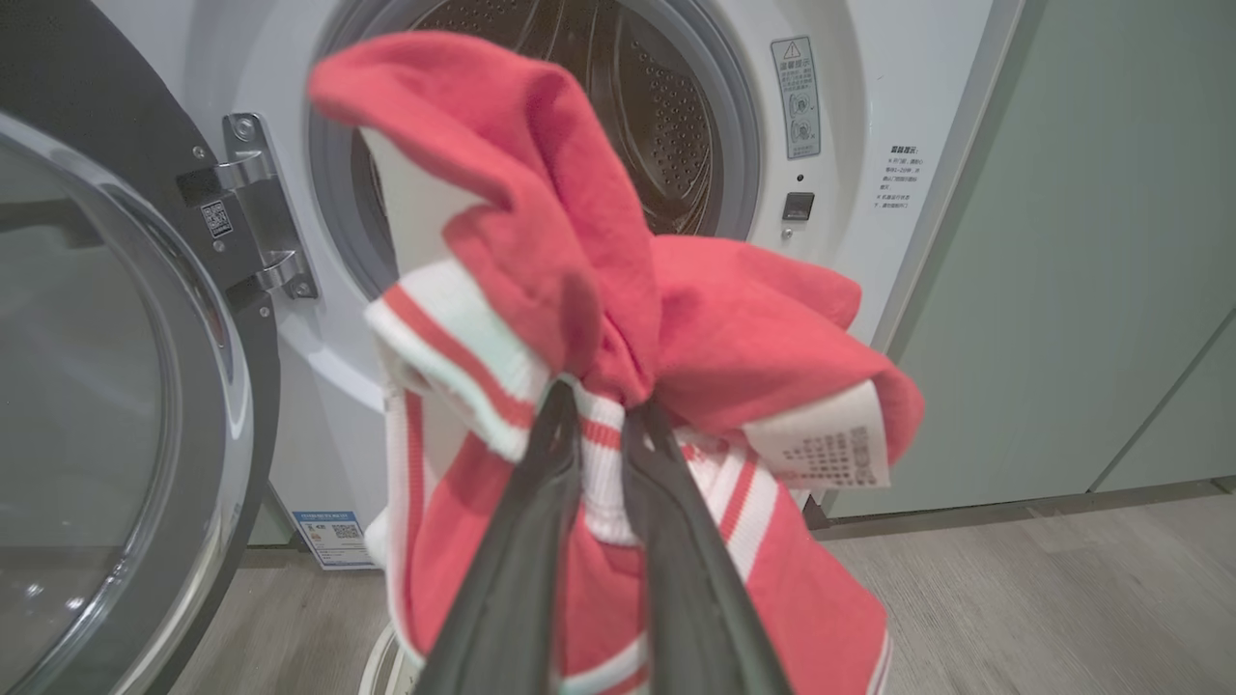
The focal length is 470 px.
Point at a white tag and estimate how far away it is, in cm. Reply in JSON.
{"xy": [822, 445], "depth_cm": 9.6}
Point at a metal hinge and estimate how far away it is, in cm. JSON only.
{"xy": [234, 189], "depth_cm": 30.5}
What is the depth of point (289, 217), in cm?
34.4
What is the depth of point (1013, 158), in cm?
35.2
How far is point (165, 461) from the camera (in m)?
0.25
